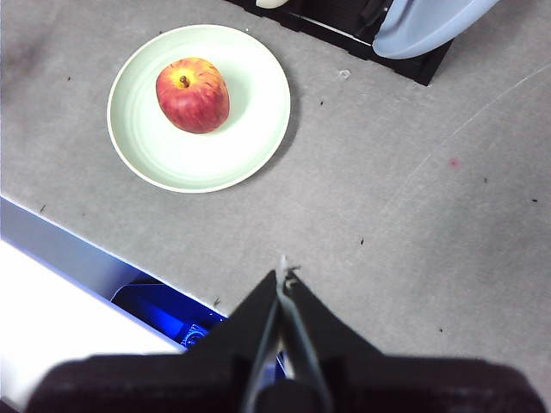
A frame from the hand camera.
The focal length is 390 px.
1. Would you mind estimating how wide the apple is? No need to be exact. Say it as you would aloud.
Three inches.
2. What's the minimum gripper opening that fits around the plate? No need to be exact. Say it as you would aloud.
Eight inches.
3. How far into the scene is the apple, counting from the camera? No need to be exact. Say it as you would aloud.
Fifteen inches.
